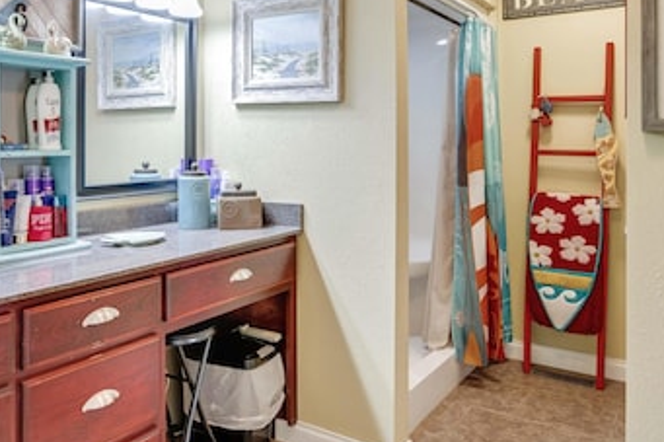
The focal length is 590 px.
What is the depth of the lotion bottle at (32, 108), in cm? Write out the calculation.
Edges: (33, 77), (31, 147)
Physical size ≈ 23.9 cm
Size in pixels = √((33 − 31)² + (147 − 77)²) = 70 px
Depth = focal length × physical size ÷ size in pixels = 590 × 23.9 ÷ 70 = 201.4 cm
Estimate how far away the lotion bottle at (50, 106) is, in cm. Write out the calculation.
Edges: (48, 72), (48, 149)
Physical size ≈ 26.4 cm
Size in pixels = 149 − 72 = 77 px
Depth = focal length × physical size ÷ size in pixels = 590 × 26.4 ÷ 77 = 202.3 cm
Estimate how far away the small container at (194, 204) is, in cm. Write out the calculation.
Edges: (194, 171), (194, 229)
Physical size ≈ 23.8 cm
Size in pixels = 229 − 171 = 58 px
Depth = focal length × physical size ÷ size in pixels = 590 × 23.8 ÷ 58 = 242.1 cm
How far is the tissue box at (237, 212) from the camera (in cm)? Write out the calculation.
Edges: (216, 212), (264, 212)
Physical size ≈ 19.4 cm
Size in pixels = 264 − 216 = 48 px
Depth = focal length × physical size ÷ size in pixels = 590 × 19.4 ÷ 48 = 238.5 cm
